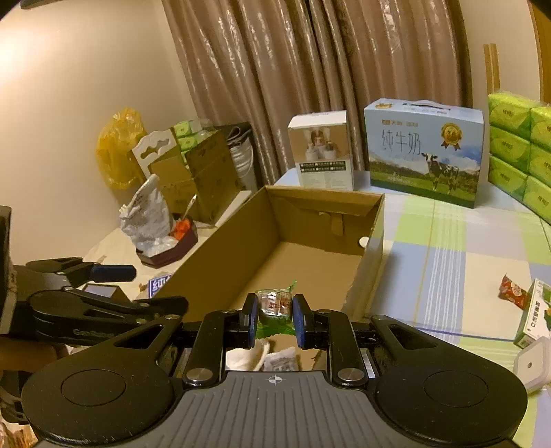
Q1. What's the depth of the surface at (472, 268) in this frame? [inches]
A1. ~13.5 in

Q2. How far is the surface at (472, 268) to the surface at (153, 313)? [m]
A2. ~0.463 m

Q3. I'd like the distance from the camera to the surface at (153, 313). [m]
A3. ~0.165 m

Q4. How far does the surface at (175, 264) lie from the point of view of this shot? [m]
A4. ~1.031 m

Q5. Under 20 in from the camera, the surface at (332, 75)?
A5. Nope

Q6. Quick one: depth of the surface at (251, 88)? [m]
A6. ~1.405 m

